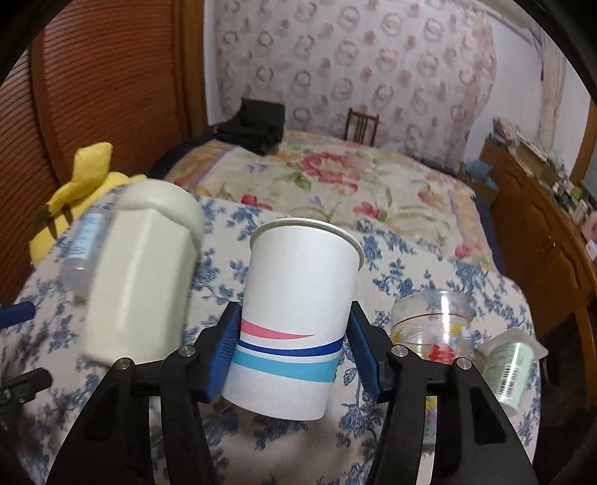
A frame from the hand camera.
Input: Which should you avoid if you want the smaller object, the cloth located at (x=256, y=128) or the white paper cup?
Output: the cloth
Input: Suppose a life-size photo of the cloth located at (x=256, y=128) is scaled to the real-world size of the white paper cup. Does it get enlarged?
Output: no
